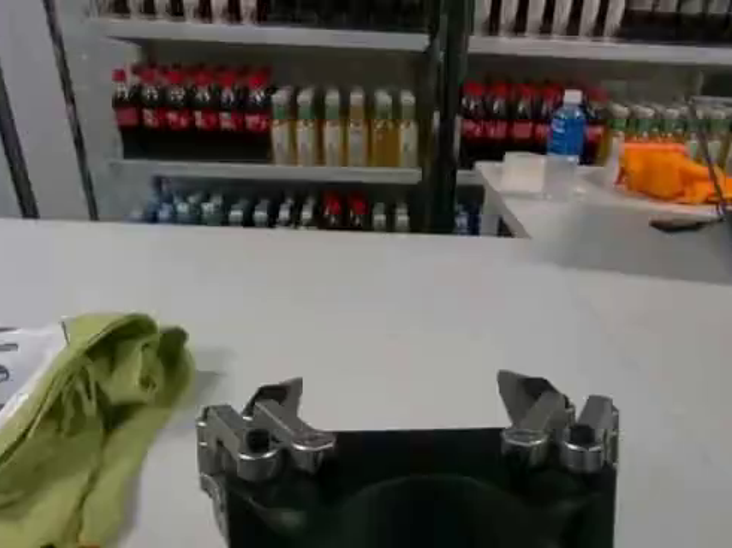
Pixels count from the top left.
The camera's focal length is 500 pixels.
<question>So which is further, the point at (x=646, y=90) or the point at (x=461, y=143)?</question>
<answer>the point at (x=646, y=90)</answer>
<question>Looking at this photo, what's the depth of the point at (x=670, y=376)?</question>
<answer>1.4 ft</answer>
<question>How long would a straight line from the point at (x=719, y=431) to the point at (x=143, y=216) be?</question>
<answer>5.0 ft</answer>
